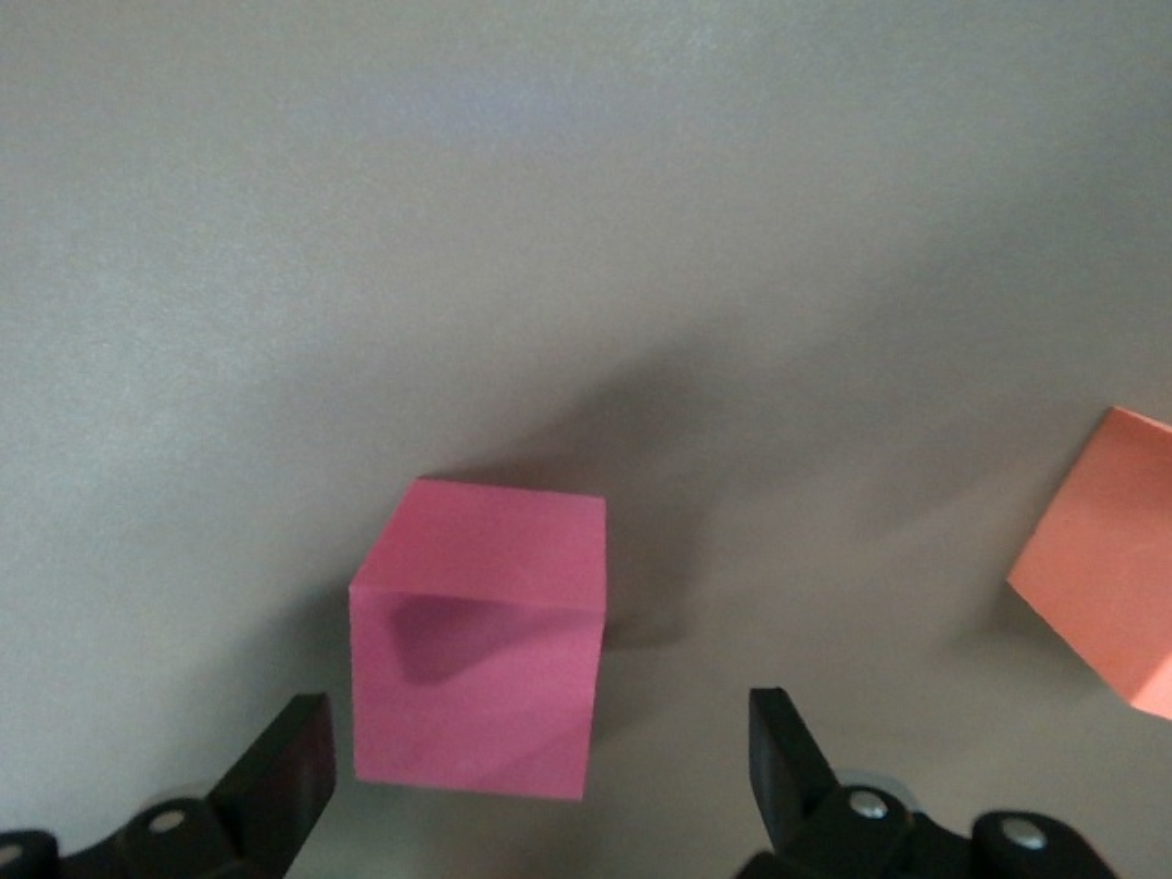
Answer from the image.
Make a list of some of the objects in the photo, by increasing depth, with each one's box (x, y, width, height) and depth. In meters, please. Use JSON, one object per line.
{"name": "pink cube", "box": [350, 480, 256, 320], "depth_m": 0.153}
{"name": "pink cube", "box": [1009, 408, 163, 312], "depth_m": 0.193}

